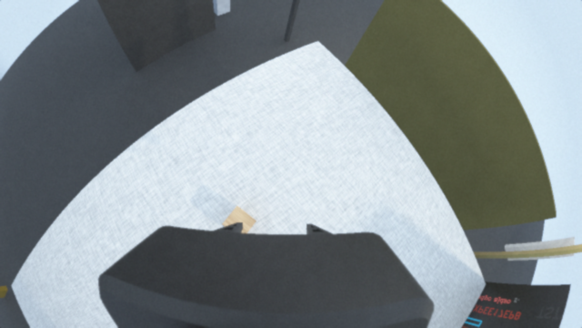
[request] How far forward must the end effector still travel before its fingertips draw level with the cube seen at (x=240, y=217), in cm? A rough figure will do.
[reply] 6
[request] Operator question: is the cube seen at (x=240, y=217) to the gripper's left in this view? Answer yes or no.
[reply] yes
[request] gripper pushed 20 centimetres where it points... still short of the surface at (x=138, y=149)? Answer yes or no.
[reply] no
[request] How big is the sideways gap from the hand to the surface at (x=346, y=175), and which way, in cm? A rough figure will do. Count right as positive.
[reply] +9
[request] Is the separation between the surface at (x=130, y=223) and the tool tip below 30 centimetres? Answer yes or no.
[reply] yes
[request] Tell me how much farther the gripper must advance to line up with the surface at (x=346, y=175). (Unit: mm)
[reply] 130
